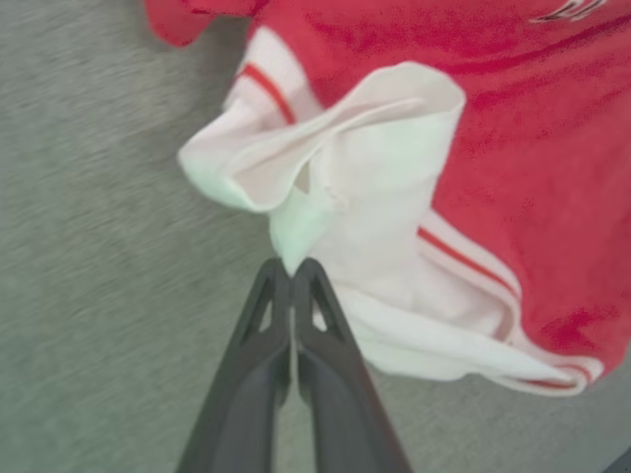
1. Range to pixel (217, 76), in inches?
Maybe 6.0 inches.
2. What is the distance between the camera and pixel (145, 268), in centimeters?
Maybe 14.4 centimeters.
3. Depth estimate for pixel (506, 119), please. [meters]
0.177 meters, roughly.
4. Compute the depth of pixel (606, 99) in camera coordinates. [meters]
I'd say 0.188 meters.
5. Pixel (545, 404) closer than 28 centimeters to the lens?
Yes
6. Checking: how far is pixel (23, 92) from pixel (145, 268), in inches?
That's roughly 2.7 inches.
